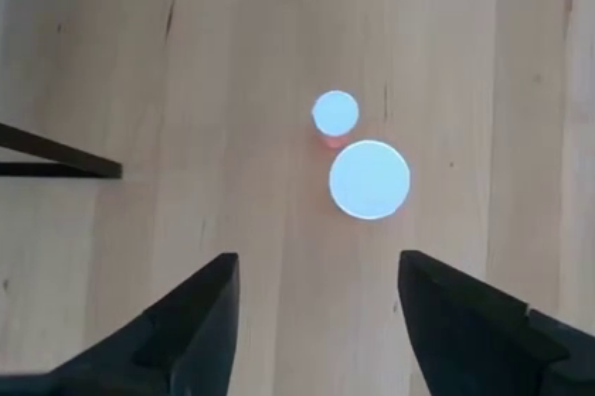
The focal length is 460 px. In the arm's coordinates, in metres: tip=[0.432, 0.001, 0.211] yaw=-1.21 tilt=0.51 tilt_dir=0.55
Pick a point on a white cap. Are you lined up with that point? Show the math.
White cap: at (369, 171)
Spot straight below the gripper: (327, 263)
Offset right in the image ≈ 0.024 m
Offset up in the image ≈ 0.053 m
Image right, in the arm's axes = (cos(yaw), sin(yaw)) = (cos(-1.21), sin(-1.21)) = (0.353, -0.936)
Image up, in the arm's axes = (-sin(yaw), cos(yaw)) = (0.936, 0.353)
Move = offset right * image right + offset up * image up = 0.024 * (0.353, -0.936) + 0.053 * (0.936, 0.353) = (0.058, -0.004) m
New position = tip + move = (0.432, 0.001) + (0.058, -0.004) = (0.490, -0.003) m
Distance to move = sqrt(0.058^2 + (-0.004)^2) = 0.058 m
Lined up (within 0.02 m)? 0.058 >= 0.02, so no
